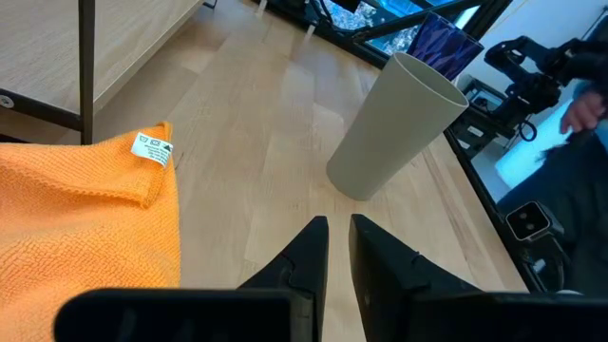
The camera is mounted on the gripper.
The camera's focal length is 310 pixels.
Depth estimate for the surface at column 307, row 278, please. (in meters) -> 0.062 meters.
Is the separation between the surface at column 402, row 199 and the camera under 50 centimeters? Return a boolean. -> True
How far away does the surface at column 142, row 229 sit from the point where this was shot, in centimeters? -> 16.6 centimeters.
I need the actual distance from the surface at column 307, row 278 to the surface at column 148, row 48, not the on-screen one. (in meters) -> 0.269 meters.
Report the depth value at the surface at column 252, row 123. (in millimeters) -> 333 millimeters.
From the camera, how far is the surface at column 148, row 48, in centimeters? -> 25.7 centimeters.
